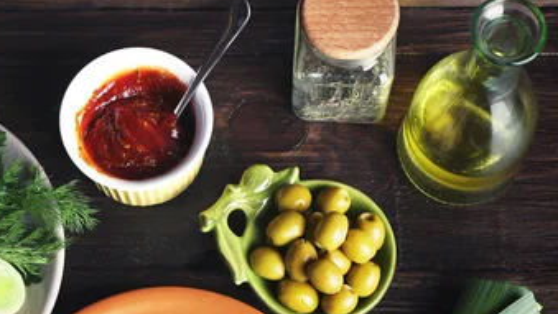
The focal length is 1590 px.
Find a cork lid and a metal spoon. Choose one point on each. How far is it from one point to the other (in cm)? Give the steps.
Cork lid: at (349, 13), depth ≈ 86.4 cm
Metal spoon: at (219, 48), depth ≈ 91.7 cm
Gap in the image plane ≈ 7.2 cm
Depth gap = 91.7 − 86.4 = 5.3 cm
Distance = √(gap in the image plane² + depth gap²) = √(7.2² + 5.3²) = 8.9 cm
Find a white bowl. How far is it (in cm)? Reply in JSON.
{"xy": [101, 78], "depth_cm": 90.2}
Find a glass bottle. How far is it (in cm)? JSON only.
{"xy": [476, 107], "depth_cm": 87.6}
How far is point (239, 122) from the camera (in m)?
0.951
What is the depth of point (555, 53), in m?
0.948
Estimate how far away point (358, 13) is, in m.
0.865
